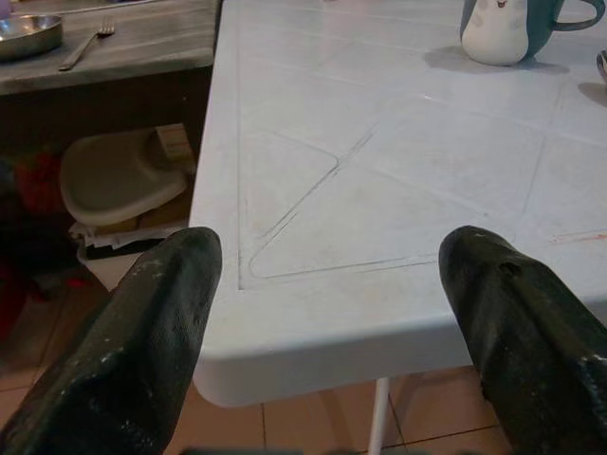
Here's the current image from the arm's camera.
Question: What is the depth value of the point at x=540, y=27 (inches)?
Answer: 12

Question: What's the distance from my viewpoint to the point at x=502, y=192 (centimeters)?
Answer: 21

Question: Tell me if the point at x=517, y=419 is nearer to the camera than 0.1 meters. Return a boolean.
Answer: True

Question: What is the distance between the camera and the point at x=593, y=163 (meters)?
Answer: 0.22

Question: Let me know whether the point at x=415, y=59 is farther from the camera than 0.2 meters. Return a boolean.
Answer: True

